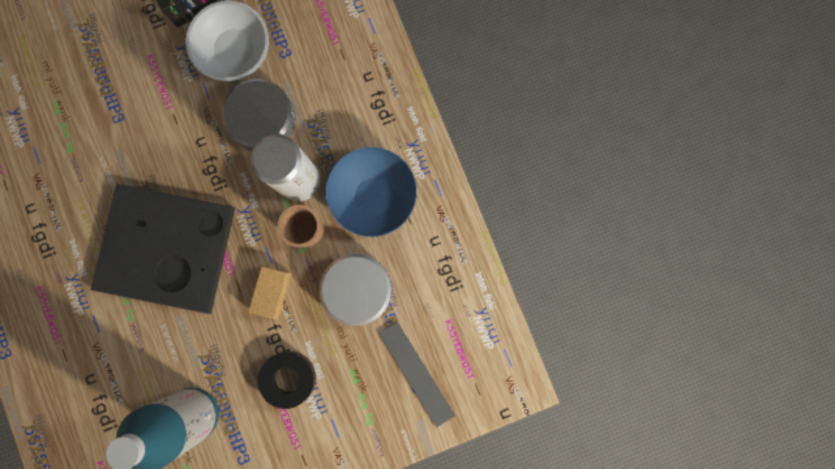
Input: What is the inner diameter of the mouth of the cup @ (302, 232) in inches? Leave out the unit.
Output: 1.6
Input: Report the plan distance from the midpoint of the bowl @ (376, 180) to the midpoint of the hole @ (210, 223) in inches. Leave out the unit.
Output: 8.0
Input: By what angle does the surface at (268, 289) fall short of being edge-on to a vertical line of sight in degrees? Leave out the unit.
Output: 90
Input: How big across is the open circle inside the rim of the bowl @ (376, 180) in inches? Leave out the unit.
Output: 4.2
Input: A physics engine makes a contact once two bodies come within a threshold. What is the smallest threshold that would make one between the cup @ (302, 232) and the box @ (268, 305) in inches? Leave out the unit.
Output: 1.4
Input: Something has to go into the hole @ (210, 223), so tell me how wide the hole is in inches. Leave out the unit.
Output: 1.2
